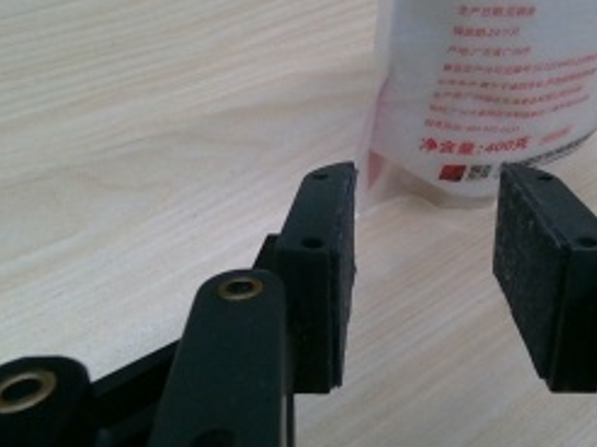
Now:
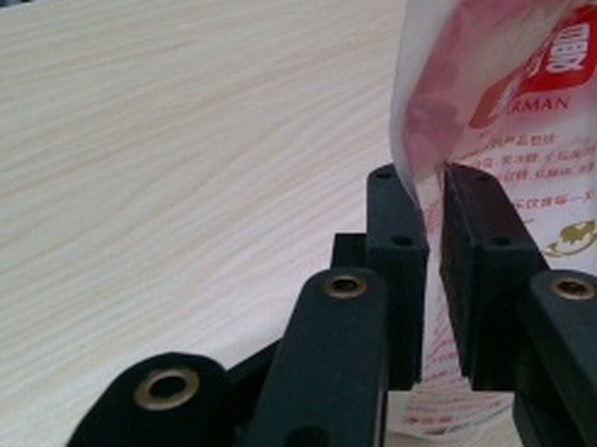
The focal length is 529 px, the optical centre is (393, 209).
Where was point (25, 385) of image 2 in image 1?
[32, 115]
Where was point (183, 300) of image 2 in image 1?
[204, 64]
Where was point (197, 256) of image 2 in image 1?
[222, 29]
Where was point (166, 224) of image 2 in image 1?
out of view
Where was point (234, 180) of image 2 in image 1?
out of view
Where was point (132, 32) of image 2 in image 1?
out of view
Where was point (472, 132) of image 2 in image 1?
moved
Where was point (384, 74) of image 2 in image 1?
out of view
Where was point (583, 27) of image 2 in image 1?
out of view
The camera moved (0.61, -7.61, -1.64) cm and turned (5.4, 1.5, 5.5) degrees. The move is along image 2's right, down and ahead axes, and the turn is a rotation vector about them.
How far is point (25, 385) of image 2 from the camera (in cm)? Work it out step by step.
Match in image 1: (32, 115)
Lens distortion: small
With the camera's turn undone = (32, 115) rotated by (-5.4, -1.5, -5.5) degrees = (10, 200)
Shift in y = 200 − 385 = -185 px
Pixels from centre = 200 − 209 = -9 px
Depth = (focal length × move down − pixels from centre × move ahead) ÷ shift = (529 × (-7.61) − (-9) × (-1.64)) ÷ (-185) = (-4025.69 − 14.76) ÷ (-185) = -4040.45 ÷ (-185) = 21.8 cm
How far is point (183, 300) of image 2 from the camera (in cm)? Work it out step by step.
Match in image 1: (204, 64)
Lens distortion: small
With the camera's turn undone = (204, 64) rotated by (-5.4, -1.5, -5.5) degrees = (182, 134)
Shift in y = 134 − 300 = -166 px
Pixels from centre = 134 − 209 = -75 px
Depth = (focal length × move down − pixels from centre × move ahead) ÷ shift = (529 × (-7.61) − (-75) × (-1.64)) ÷ (-166) = (-4025.69 − 123) ÷ (-166) = -4148.69 ÷ (-166) = 25.0 cm
